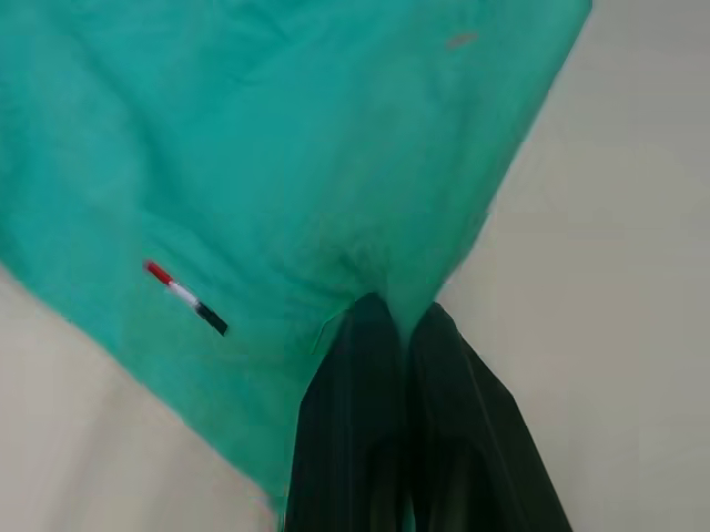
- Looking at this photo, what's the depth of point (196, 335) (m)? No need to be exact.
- 0.12 metres
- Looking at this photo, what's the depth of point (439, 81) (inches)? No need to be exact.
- 4 inches
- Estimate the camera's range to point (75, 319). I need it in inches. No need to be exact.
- 5 inches
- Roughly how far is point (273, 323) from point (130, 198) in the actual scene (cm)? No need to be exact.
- 7 centimetres
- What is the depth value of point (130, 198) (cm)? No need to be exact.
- 14 centimetres
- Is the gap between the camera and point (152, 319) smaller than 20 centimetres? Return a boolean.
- True
